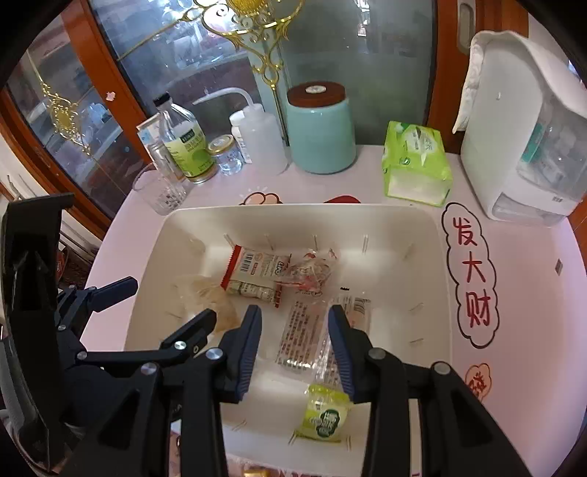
distance camera to the point at <187, 114>:
12 in
proximity winner the point at <303, 355> vs the point at <140, 219>:
the point at <303, 355>
the point at <291, 412> distance from viewpoint:
8 in
direct distance the point at <187, 114>–the point at <140, 219>:
10 in
